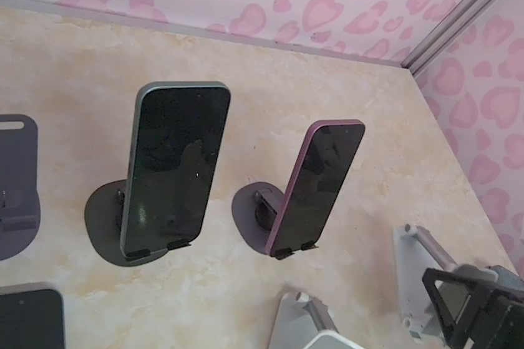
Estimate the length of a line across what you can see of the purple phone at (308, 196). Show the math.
Actual size ≈ 15.0 cm
Opposite edges: (285, 256), (340, 120)
Size in pixels = √((340 - 285)² + (256 - 120)²) = 147 px
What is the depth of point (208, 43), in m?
0.58
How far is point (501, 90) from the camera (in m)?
0.78
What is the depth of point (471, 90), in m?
0.82
